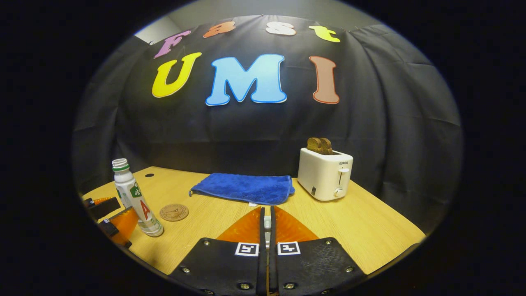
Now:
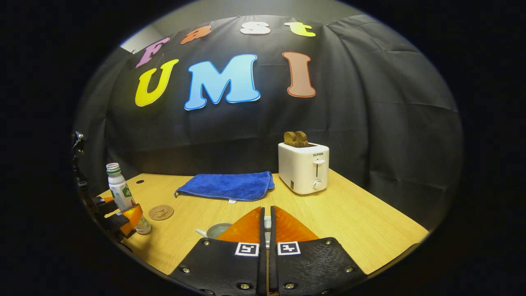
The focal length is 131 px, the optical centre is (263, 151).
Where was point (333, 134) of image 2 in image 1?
[353, 143]
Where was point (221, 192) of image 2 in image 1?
[241, 194]
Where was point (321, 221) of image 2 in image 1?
[341, 227]
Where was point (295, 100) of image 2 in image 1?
[319, 105]
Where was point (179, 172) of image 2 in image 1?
[194, 169]
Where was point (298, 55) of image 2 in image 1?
[324, 60]
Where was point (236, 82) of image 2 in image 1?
[262, 81]
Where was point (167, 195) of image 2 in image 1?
[180, 193]
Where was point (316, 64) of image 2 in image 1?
[340, 70]
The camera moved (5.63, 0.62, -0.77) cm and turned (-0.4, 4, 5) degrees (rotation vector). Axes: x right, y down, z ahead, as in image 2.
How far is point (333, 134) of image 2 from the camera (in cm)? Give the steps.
Match in image 1: (353, 143)
Lens distortion: too large to triangulate
Depth by eye ≈ 62.8 cm
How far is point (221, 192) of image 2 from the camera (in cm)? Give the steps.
Match in image 1: (241, 194)
Lens distortion: too large to triangulate
Depth by eye ≈ 40.2 cm
